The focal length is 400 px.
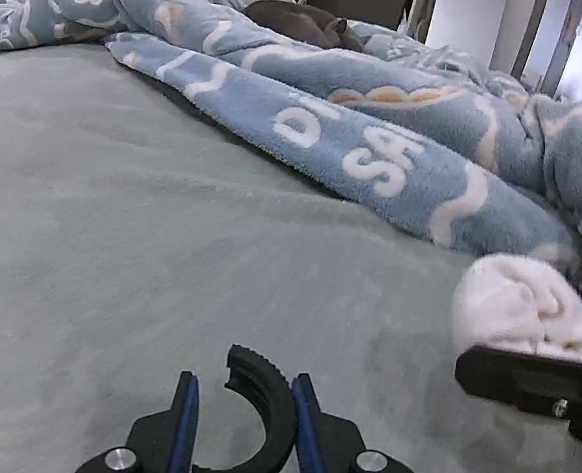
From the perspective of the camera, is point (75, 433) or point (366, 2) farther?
point (366, 2)

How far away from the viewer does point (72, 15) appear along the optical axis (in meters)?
0.592

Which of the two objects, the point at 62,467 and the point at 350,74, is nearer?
the point at 62,467

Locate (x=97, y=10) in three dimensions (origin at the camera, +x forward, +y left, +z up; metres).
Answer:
(0.585, 0.335, 0.430)

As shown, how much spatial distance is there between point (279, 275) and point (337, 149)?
0.139 m

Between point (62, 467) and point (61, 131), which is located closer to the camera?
point (62, 467)

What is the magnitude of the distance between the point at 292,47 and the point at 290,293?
31.3 centimetres

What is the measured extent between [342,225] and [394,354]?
12.1 centimetres

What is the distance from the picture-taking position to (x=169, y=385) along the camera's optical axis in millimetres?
173

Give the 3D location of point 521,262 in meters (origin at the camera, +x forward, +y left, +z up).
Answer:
(0.134, -0.088, -0.007)

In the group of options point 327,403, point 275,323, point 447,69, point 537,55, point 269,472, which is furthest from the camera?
point 537,55

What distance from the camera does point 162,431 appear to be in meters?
0.083

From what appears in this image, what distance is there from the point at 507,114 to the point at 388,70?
12.4 cm

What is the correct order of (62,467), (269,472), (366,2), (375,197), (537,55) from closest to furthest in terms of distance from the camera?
(269,472), (62,467), (375,197), (366,2), (537,55)

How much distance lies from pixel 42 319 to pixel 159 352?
0.070 m

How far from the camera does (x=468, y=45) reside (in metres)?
1.963

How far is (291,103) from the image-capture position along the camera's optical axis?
0.363 metres

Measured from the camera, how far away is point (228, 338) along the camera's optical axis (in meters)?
0.203

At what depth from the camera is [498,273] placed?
132 mm

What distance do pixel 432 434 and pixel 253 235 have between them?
6.79 inches

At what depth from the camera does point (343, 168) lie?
329mm

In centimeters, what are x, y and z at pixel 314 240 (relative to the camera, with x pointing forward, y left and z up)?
(28.9, -1.7, -0.3)

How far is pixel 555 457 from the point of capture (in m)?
0.179
